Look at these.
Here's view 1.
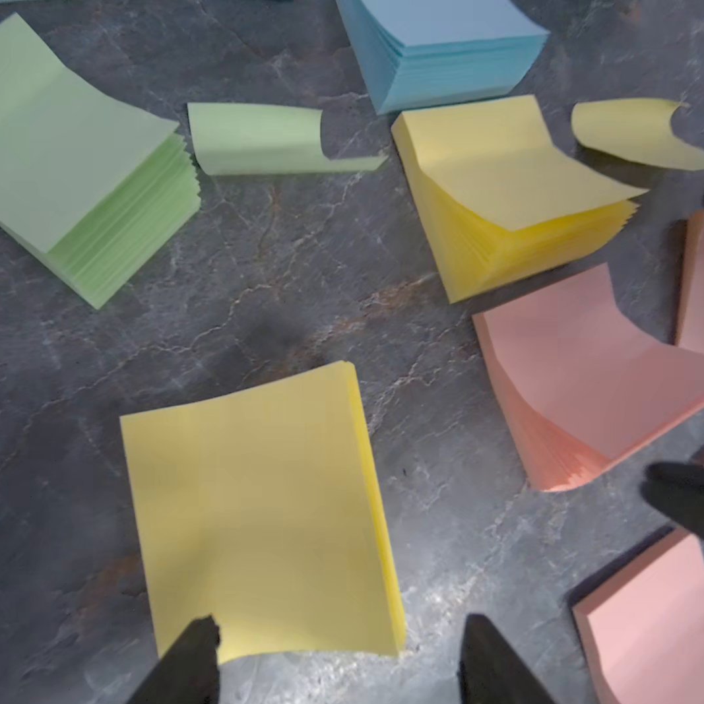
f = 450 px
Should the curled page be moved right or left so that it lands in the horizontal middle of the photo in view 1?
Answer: right
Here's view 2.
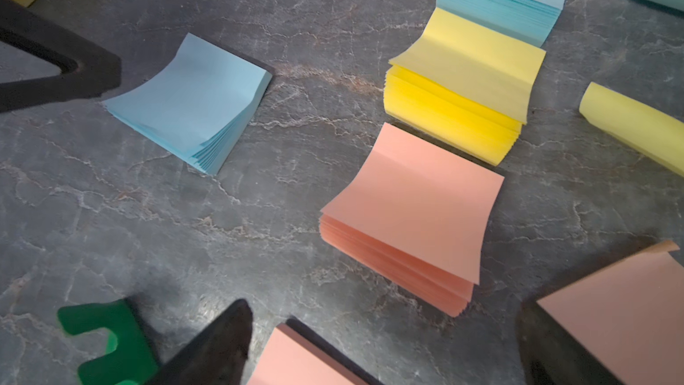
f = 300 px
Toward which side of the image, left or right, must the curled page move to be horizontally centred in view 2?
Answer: left
